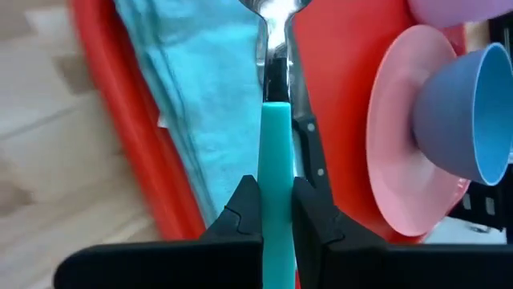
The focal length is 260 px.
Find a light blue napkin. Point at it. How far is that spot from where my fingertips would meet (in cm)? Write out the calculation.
Where the fingertips would meet: at (282, 192), depth ≈ 11.0 cm
Light blue napkin: at (193, 36), depth ≈ 16.3 cm
Ahead = object depth - fingertip depth = 16.3 - 11.0 = 5.3 cm
Right of the fingertips ≈ -5.1 cm
Down from the fingertips ≈ -8.9 cm
Distance = √(ahead² + right² + down²) = √(5.3² + (-5.1)² + (-8.9)²) = 11.5 cm
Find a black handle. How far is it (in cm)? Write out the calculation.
Pixel: (305, 123)
Edges: (302, 157), (323, 153)
Span in pixels = √((323 - 302)² + (157 - 153)²) = 21 px
Real span ≈ 2.0 cm
Depth = focal length · real span / span in pixels = 260 · 2.0 / 21 = 24.8 cm
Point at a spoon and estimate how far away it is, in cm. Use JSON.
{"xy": [280, 149], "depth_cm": 9.7}
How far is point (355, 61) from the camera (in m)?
0.27
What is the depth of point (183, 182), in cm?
17.9
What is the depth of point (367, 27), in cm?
27.5
